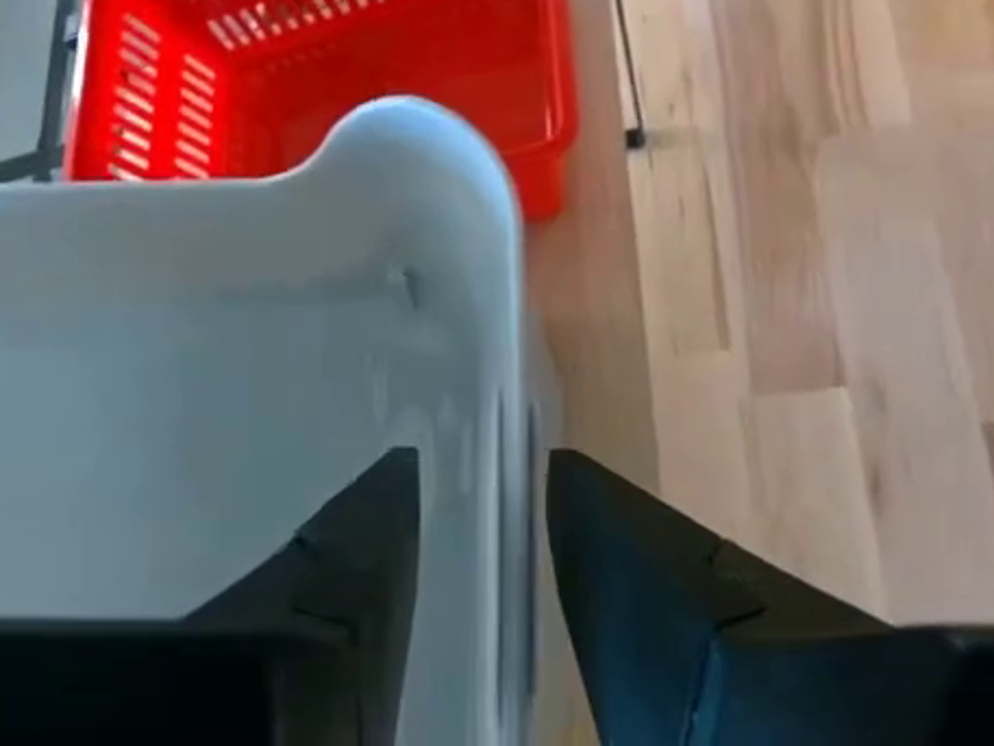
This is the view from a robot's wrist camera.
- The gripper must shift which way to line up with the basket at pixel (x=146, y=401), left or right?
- left
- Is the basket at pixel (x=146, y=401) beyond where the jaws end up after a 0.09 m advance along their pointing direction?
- no
